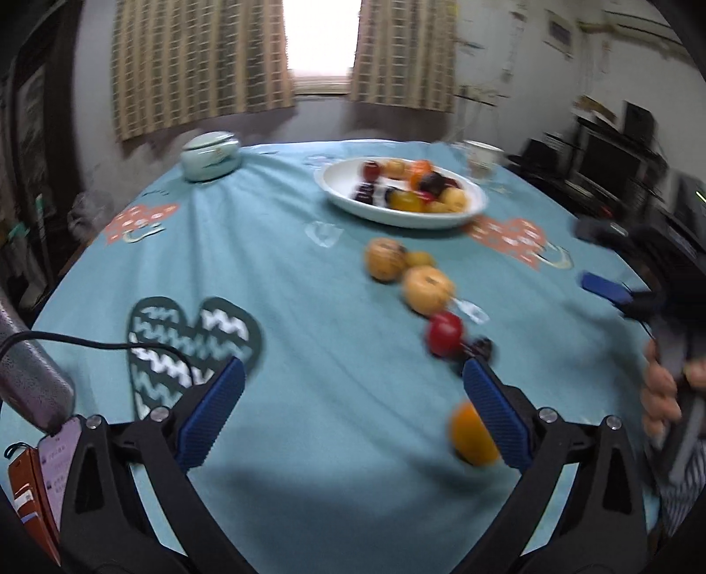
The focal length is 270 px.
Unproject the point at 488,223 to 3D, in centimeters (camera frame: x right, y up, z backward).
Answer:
(20.4, 8.5, -36.7)

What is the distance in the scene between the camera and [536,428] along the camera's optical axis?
0.196ft

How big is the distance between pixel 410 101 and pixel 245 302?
3.363 ft

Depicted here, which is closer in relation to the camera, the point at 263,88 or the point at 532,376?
the point at 532,376

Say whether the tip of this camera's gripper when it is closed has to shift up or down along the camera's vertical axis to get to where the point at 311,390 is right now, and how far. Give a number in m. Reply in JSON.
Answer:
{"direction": "down", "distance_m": 0.038}

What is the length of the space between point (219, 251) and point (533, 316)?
341mm

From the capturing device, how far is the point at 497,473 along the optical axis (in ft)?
0.382

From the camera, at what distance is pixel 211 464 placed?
0.118 meters

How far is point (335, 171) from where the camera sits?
0.426 metres

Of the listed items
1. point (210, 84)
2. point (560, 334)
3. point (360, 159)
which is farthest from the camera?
point (210, 84)

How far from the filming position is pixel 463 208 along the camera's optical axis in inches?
13.73

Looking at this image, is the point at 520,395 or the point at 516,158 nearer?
the point at 520,395

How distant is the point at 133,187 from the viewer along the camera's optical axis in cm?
97.7

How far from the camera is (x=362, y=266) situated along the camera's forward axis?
0.272 m

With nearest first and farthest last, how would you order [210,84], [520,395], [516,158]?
[520,395]
[210,84]
[516,158]

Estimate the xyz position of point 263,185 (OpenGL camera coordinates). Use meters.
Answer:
(-0.156, 0.165, -0.435)

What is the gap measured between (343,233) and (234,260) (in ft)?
0.426

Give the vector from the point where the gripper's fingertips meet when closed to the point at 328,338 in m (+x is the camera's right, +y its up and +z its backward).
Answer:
(-0.019, -0.010, -0.071)

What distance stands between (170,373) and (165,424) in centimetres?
13.1

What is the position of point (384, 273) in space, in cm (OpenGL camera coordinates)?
(2.9, 0.6, -24.5)

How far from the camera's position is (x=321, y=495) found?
4.44 inches

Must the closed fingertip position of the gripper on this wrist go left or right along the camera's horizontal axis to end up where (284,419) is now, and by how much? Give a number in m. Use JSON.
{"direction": "left", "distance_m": 0.042}

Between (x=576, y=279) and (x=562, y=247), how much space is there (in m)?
0.078

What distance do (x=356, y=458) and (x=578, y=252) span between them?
1.397ft

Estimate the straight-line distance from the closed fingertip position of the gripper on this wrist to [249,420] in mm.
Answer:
85

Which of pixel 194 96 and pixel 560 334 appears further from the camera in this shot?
pixel 194 96

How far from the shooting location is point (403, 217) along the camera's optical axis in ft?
0.968
